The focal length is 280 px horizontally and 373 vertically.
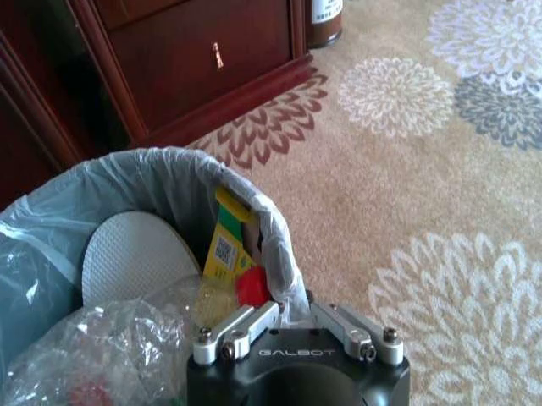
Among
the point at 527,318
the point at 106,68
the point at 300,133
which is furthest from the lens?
the point at 300,133

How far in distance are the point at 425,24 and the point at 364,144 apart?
1.879 feet

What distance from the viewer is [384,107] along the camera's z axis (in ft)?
2.656

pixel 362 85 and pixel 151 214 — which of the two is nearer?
pixel 151 214

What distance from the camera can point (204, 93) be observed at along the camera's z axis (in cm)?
81.2

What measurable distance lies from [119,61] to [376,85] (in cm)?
72.9

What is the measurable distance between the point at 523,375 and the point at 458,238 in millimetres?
201

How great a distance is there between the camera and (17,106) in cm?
49.8

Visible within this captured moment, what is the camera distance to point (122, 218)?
23.6cm

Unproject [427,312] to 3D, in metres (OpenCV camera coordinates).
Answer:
(0.280, 0.143, 0.502)

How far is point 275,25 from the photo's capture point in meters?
0.816

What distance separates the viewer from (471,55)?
2.918ft

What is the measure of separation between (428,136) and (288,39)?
1.522 ft

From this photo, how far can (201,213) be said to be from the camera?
242mm

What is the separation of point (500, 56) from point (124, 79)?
111.1 centimetres

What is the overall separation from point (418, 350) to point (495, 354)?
120 mm

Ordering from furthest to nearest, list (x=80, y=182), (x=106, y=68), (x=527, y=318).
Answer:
(x=106, y=68)
(x=527, y=318)
(x=80, y=182)

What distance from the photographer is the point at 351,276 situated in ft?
1.824

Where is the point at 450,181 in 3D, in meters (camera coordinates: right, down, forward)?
(0.416, -0.048, 0.645)

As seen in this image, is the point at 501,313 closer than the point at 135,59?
Yes

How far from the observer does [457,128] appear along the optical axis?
2.390 feet

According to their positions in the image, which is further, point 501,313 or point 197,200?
point 501,313

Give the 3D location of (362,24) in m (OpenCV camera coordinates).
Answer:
(0.350, -0.545, 1.083)
